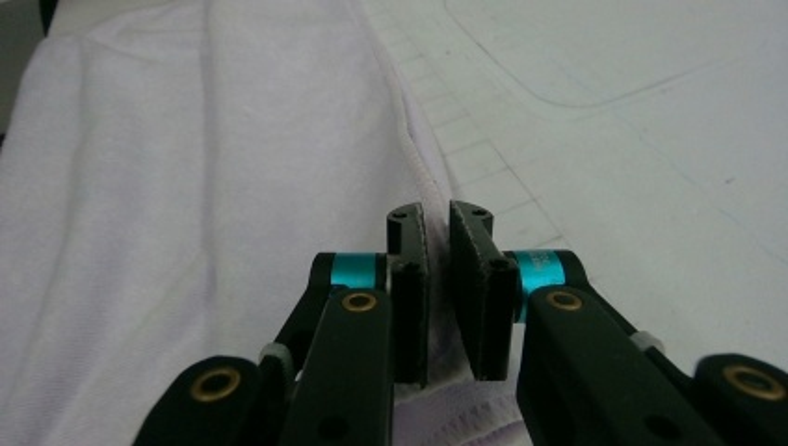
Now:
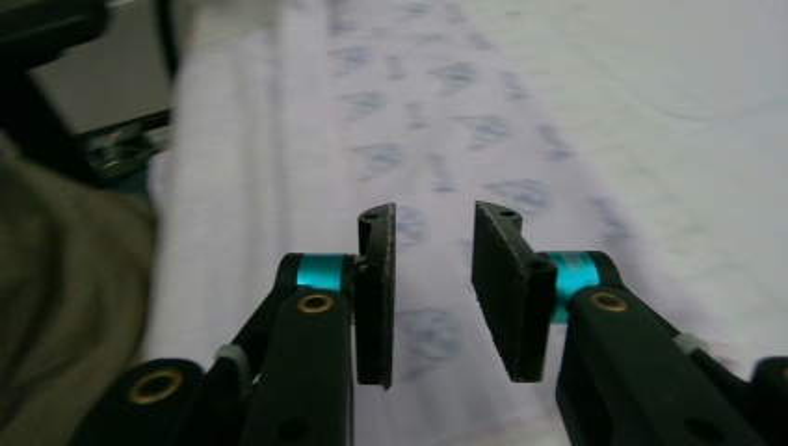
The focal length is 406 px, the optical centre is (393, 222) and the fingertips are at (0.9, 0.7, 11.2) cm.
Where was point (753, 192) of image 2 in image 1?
[622, 190]
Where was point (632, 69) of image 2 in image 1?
[518, 51]
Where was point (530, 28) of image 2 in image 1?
[420, 7]
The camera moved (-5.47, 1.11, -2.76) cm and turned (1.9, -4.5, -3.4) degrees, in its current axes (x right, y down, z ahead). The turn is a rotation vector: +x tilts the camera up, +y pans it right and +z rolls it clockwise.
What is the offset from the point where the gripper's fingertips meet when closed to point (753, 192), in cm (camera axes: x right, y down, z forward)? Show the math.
Same point in image 1: (622, 190)
Lens distortion: small
Corrected for the turn = (622, 190) rotated by (-1.9, 4.5, 3.4) degrees = (667, 218)
Disparity in x = 667 − 753 = -86 px
Pixels from centre = 667 − 393 = 274 px
Depth = (focal length × move right − pixels from centre × move ahead) / disparity = (406 × (-5.47) − 274 × (-2.76)) / (-86) = (-2220.82 − (-756.24)) / (-86) = -1464.58 / (-86) = 17.0 cm
Right of the camera ≈ 15.3 cm
Down from the camera ≈ -1.3 cm
From the fingertips = (right, down, depth) − fingertips = (15.3, -1.3, 17.0) − (0.9, 0.7, 11.2) = (14.4, -2.0, 5.8) cm
Is that point where the fingertips would close? no
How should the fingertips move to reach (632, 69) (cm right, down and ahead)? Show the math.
Same point in image 1: (518, 51)
Lens distortion: small
Corrected for the turn = (518, 51) rotated by (-1.9, 4.5, 3.4) degrees = (562, 71)
Disparity in x = 562 − 632 = -70 px
Pixels from centre = 562 − 393 = 169 px
Depth = (focal length × move right − pixels from centre × move ahead) / disparity = (406 × (-5.47) − 169 × (-2.76)) / (-70) = (-2220.82 − (-466.44)) / (-70) = -1754.38 / (-70) = 25.1 cm
Right of the camera ≈ 15.0 cm
Down from the camera ≈ -9.5 cm
From the fingertips = (right, down, depth) − fingertips = (15.0, -9.5, 25.1) − (0.9, 0.7, 11.2) = (14.1, -10.2, 13.9) cm
Is that point where the fingertips would close? no
